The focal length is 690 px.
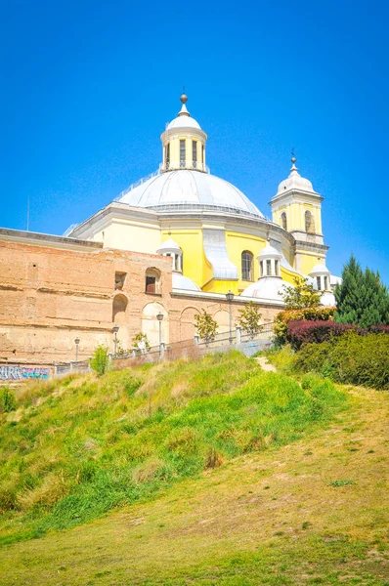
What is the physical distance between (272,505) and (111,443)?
6.75 m

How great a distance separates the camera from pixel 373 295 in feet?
68.7

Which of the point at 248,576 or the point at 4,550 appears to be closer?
the point at 248,576

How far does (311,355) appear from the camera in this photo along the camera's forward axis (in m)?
18.2

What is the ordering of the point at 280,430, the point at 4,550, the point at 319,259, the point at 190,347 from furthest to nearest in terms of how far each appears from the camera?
the point at 319,259, the point at 190,347, the point at 280,430, the point at 4,550

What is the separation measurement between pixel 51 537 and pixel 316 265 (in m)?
37.5

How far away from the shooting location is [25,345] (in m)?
30.3

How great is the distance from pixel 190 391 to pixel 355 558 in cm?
1117

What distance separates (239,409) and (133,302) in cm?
1892

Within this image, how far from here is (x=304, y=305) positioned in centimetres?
2853

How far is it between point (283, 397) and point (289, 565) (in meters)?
8.72

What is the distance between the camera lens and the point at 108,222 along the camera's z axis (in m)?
39.1

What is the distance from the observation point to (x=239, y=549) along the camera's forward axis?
25.0 ft

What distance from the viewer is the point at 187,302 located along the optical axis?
3538cm

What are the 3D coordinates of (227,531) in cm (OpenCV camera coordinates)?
(41, 299, 862)

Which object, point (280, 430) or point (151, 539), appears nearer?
point (151, 539)

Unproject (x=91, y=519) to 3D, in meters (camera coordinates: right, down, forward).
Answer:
(-1.69, 3.72, 11.31)

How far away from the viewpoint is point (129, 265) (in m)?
34.2

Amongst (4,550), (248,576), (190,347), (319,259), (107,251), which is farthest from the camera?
(319,259)

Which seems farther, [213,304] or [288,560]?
[213,304]

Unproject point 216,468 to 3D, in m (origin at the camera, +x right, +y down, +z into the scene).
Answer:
(0.40, 3.17, 12.42)

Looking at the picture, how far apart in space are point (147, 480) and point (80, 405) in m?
7.93

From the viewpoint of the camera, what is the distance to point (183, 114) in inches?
1951
